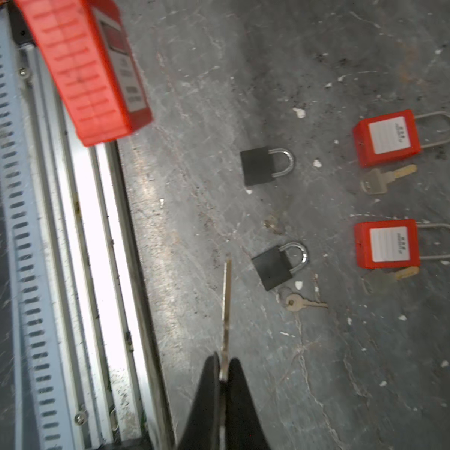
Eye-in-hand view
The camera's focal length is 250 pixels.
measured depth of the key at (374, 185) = 9.6 inches
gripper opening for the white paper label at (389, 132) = 1.2 inches
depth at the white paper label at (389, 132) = 8.9 inches
